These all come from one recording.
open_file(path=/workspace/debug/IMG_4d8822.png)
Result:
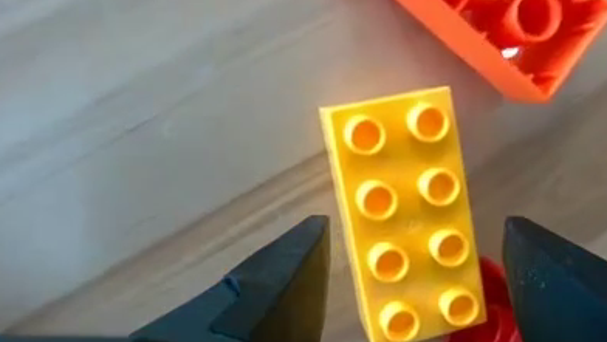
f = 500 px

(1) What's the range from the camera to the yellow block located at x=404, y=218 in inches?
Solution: 4.8in.
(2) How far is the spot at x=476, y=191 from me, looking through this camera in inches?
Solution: 5.7in.
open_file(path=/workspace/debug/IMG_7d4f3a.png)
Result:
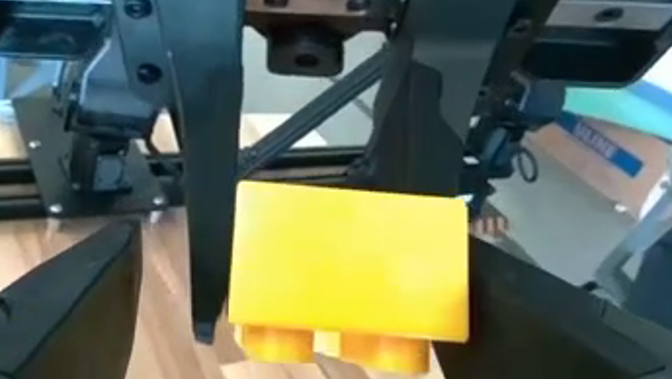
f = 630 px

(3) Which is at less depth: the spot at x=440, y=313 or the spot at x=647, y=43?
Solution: The spot at x=440, y=313.
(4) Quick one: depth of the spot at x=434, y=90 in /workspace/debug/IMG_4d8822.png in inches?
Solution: 4.6in.
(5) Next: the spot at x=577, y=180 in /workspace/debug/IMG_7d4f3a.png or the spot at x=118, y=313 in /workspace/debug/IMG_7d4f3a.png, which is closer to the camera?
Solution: The spot at x=118, y=313 in /workspace/debug/IMG_7d4f3a.png.
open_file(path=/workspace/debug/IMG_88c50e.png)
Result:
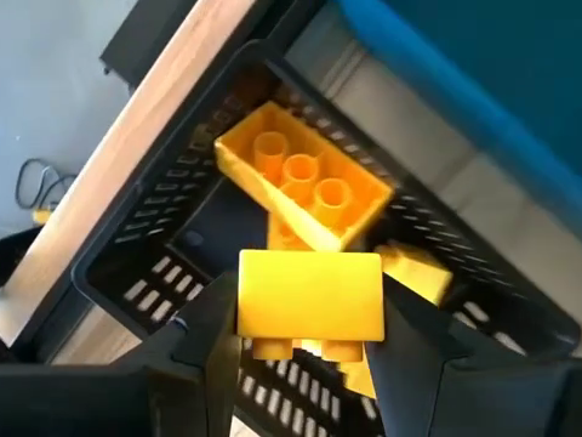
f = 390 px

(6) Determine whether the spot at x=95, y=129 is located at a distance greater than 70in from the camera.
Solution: No.
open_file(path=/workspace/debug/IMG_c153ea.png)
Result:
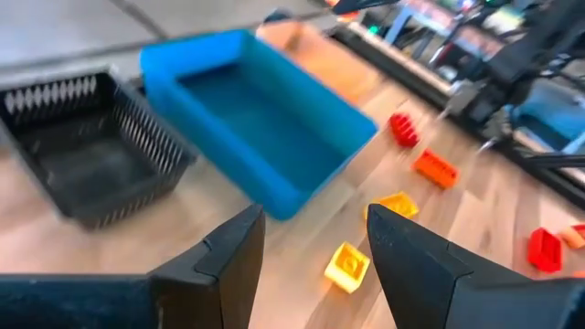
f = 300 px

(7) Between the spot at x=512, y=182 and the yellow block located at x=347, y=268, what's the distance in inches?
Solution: 17.8in.
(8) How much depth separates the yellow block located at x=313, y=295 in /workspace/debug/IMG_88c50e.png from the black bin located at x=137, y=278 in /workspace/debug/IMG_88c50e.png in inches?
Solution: 3.0in.
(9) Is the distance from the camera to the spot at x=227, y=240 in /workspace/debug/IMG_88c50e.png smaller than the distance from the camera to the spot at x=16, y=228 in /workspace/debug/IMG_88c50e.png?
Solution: Yes.
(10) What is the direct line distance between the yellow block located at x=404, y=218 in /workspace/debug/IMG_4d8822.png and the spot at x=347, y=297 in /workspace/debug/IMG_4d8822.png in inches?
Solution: 1.5in.
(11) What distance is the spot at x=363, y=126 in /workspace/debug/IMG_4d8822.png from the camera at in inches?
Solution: 4.6in.
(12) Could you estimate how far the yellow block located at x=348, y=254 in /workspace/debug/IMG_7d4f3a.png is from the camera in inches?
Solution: 3.7in.
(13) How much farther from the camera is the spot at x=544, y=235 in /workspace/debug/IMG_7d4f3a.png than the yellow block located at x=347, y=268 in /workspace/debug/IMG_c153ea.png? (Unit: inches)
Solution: 109.1in.
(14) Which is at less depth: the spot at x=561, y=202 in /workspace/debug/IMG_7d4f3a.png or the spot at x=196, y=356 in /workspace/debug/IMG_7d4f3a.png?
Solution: The spot at x=196, y=356 in /workspace/debug/IMG_7d4f3a.png.
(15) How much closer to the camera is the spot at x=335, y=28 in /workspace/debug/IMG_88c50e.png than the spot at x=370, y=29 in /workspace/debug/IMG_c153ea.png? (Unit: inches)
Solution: 92.0in.
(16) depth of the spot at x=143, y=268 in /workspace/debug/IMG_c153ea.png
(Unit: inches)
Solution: 9.8in.
